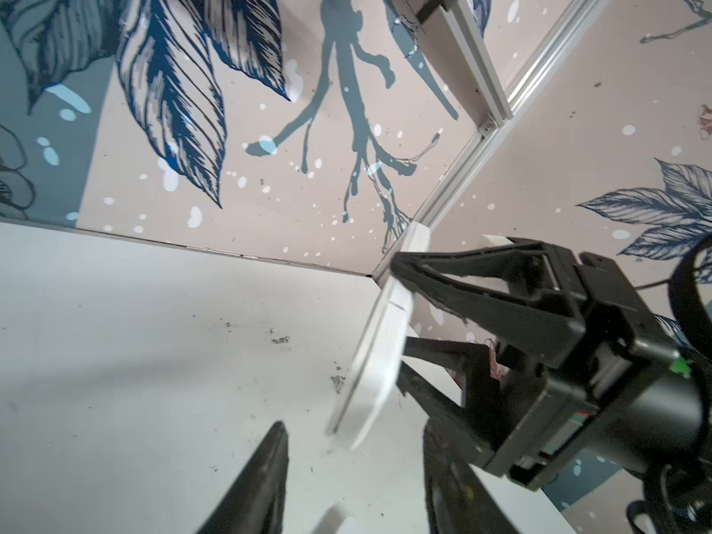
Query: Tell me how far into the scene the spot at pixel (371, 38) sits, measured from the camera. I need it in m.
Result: Seen from the camera, the spot at pixel (371, 38) lies at a depth of 0.391 m.
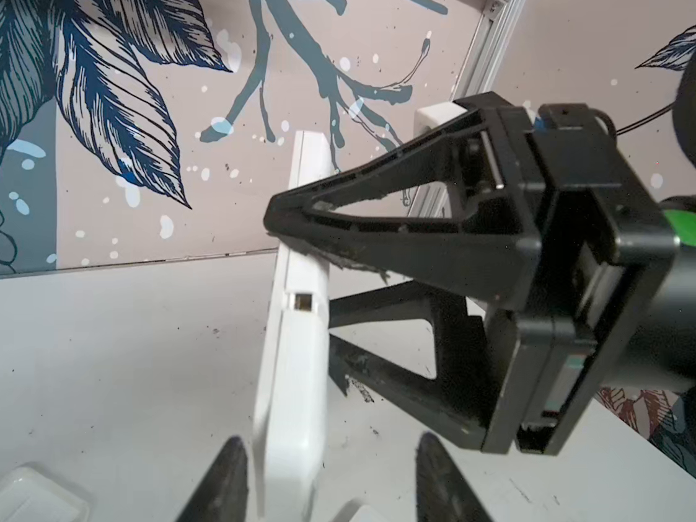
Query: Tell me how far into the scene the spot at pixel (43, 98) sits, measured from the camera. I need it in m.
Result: Seen from the camera, the spot at pixel (43, 98) lies at a depth of 0.363 m.
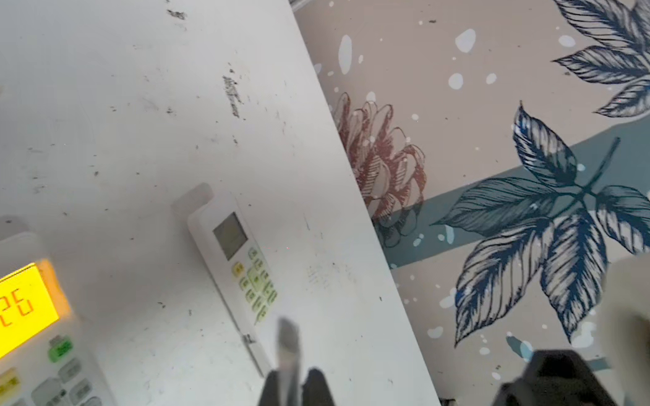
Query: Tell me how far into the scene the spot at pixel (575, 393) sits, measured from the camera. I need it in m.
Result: Seen from the camera, the spot at pixel (575, 393) lies at a depth of 0.140 m.
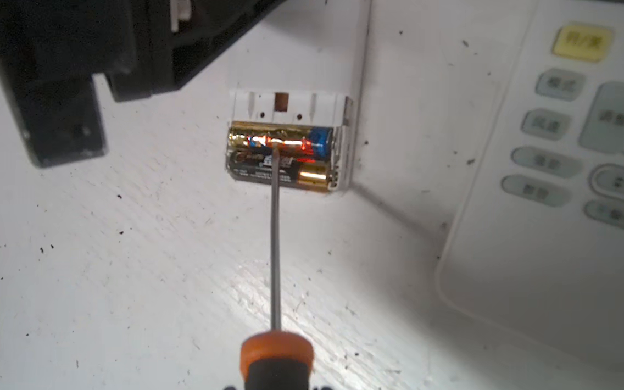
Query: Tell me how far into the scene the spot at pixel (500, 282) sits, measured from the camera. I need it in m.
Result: Seen from the camera, the spot at pixel (500, 282) lies at a depth of 0.115 m.
